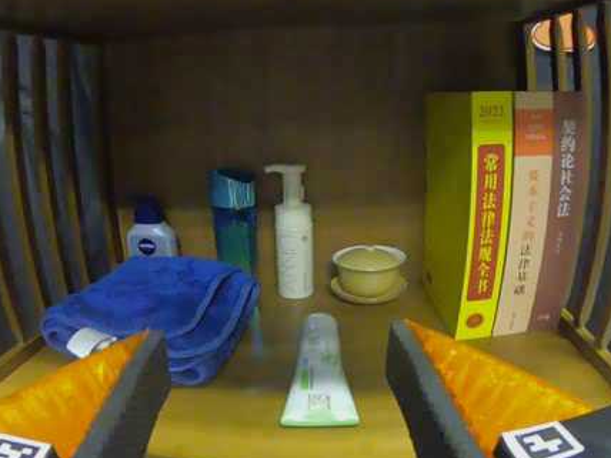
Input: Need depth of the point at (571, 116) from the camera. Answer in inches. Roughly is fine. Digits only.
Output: 15
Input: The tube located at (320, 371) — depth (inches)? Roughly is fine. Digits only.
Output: 17
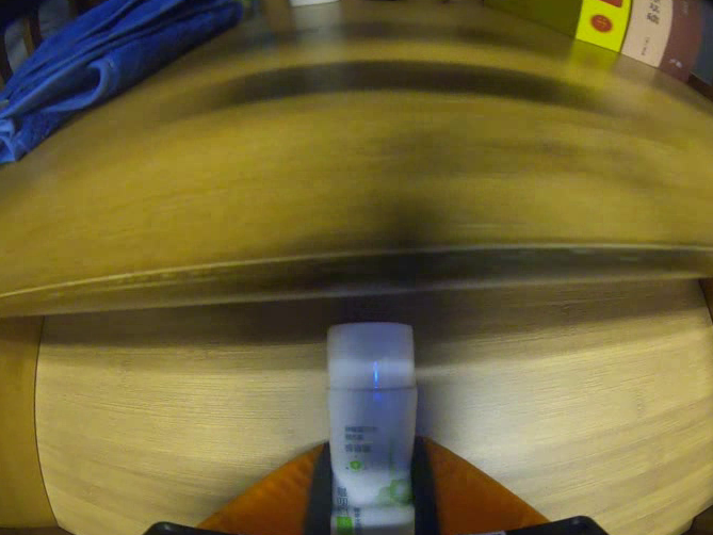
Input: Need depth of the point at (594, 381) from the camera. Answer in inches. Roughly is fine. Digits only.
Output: 5
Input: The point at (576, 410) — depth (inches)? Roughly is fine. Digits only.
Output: 5
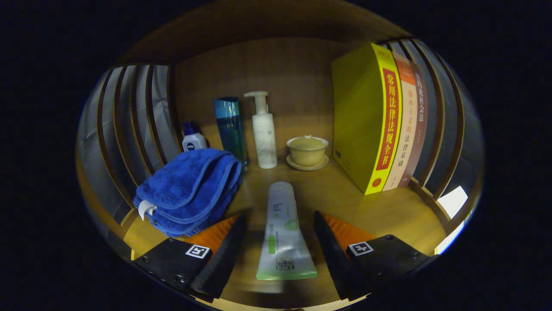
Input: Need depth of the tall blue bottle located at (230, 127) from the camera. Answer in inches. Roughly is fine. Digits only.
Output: 10
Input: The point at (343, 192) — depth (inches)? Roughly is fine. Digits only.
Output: 9
